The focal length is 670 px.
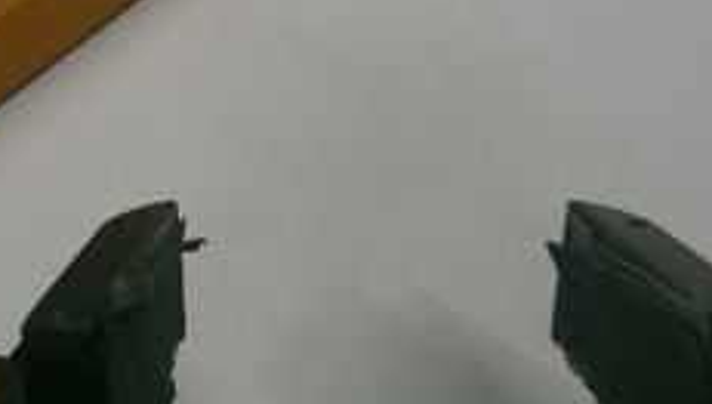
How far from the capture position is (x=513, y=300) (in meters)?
0.13

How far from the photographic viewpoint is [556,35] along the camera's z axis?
0.17 meters

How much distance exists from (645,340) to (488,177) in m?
0.07

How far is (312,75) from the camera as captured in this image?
166mm

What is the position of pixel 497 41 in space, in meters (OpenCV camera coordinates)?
(0.035, -0.040, 0.172)

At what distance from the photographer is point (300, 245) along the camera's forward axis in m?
0.14

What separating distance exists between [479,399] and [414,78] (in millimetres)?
78

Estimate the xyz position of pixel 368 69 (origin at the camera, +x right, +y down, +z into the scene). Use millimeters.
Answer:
(3, -33, 167)

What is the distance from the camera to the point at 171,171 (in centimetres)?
15.0

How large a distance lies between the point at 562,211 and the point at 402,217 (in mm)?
34

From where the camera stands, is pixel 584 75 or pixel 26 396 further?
pixel 584 75

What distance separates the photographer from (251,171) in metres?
0.15

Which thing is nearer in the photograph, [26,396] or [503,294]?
[26,396]

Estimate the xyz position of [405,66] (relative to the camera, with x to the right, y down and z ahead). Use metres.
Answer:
(0.012, -0.033, 0.167)

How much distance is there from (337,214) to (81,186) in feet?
0.19

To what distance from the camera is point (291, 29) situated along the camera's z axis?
0.17 meters

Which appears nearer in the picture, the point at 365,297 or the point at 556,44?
the point at 365,297

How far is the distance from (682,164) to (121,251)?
0.407 feet

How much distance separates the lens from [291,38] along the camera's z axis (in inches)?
6.77

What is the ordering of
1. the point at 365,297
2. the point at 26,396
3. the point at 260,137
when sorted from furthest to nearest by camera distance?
the point at 260,137
the point at 365,297
the point at 26,396

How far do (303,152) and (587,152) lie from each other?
0.209 ft

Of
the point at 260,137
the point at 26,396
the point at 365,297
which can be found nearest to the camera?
the point at 26,396

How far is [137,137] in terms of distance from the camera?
15.5 cm
